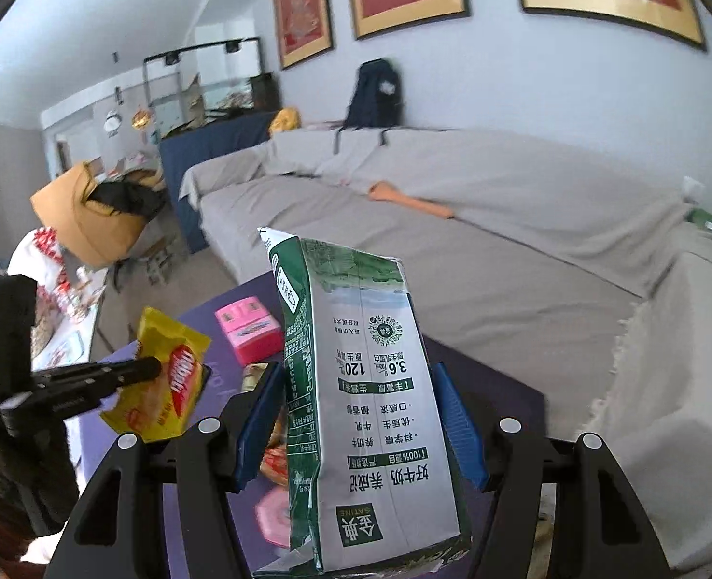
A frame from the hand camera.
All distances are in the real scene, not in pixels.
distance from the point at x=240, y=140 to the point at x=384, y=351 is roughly 2.339 metres
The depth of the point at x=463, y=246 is 0.752 metres.
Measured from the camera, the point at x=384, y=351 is 0.107 metres away.
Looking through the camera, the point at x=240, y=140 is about 1.942 metres away.
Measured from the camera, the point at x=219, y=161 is 1.754 metres away.
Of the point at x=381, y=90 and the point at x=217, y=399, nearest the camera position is the point at x=217, y=399.
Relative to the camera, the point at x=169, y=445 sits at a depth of 0.065 metres.
